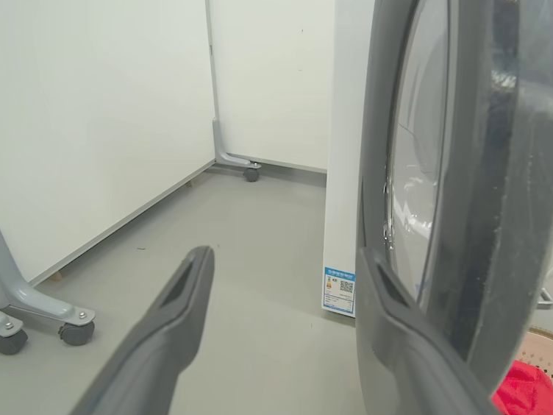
Operator: Estimate how far the spot at (240,8) lies from the spot at (160,207) in the physical scene. Round it.
Robot: 0.70 meters
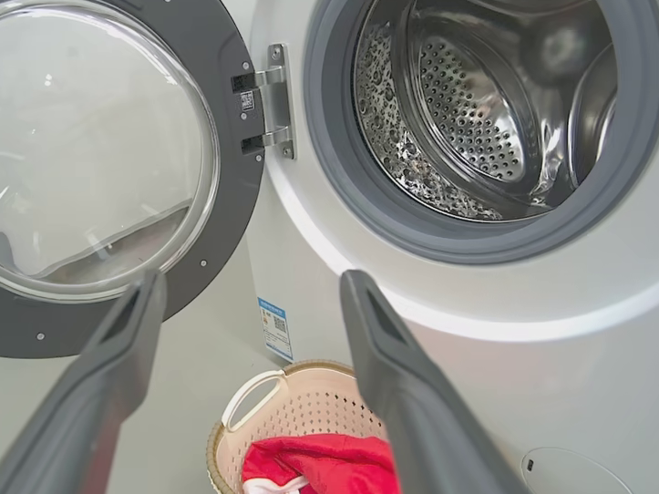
Operator: Estimate how far the spot at (305,417) lies from the spot at (352,87) in the physical scene. Round it.
Robot: 0.42 meters
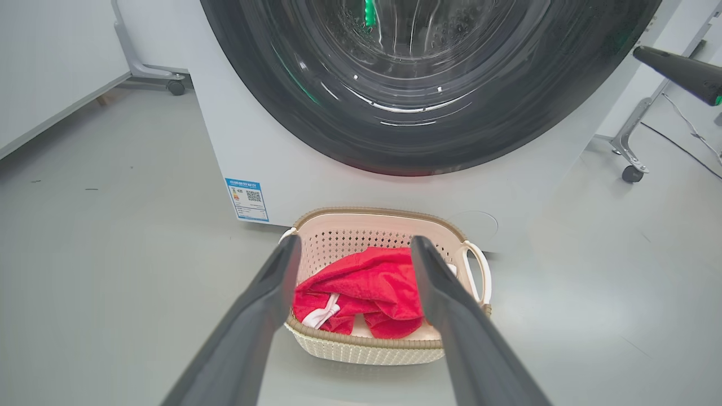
Operator: Estimate how far the spot at (541,168) lies from the spot at (171,56) in the physical scene. Round it.
Robot: 1.18 meters
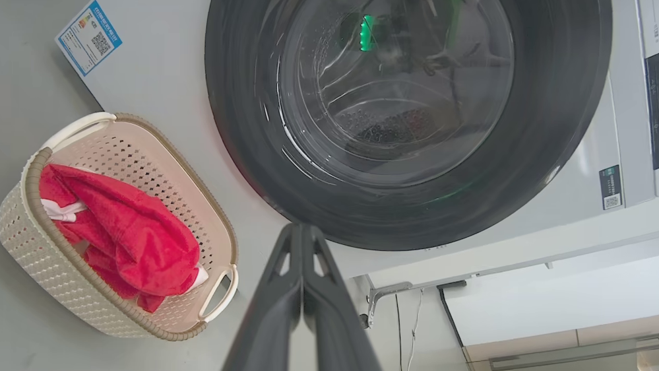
Operator: Estimate how far the spot at (469,347) lies from the spot at (16,323) in the physical scene. Round it.
Robot: 4.07 meters
